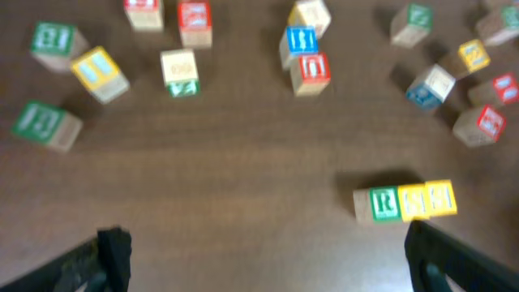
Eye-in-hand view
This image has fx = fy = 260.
Shift the hand to face the ladybug-marked cube @ [60, 44]: how much over and up or down in millimeters? Format: JSON Count right and down as positive.
Answer: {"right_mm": -175, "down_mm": -52}
Relative to the claw's center line in the wrist camera, how far up or down is the blue-lettered cube @ [298, 45] in millimeters? Format: JSON Count down as positive.
Answer: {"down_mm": -47}
I want to know the distance between the gripper fingertips and the yellow cube @ [413, 199]. I need it in millimeters. Format: JSON
Answer: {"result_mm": 219}
What is the remaining forward travel for the fingers to reach the ladybug-marked cube @ [60, 44] in millimeters? Format: JSON
Answer: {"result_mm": 174}
What's the camera depth reading for the blue-lettered cube @ [298, 45] in millimeters? Format: JSON
Answer: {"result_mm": 268}
quick check: the blue-lettered cube @ [298, 45] left or right of the tool tip
Format: JSON
Answer: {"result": "right"}
